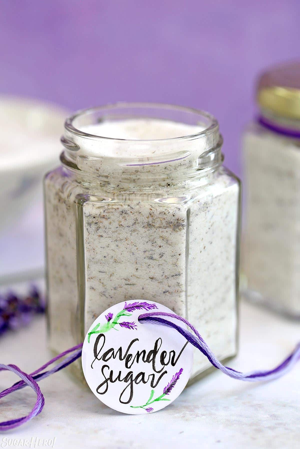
Estimate the actual length of the jar rim at [141, 105]. -> 0.054m
Compute the real length of the hexagonal glass jar at [143, 222]. -> 0.092m
narrower than 0.08m, the round paper tag at [135, 359]? Write 1 for yes and 0 for no. -> 1
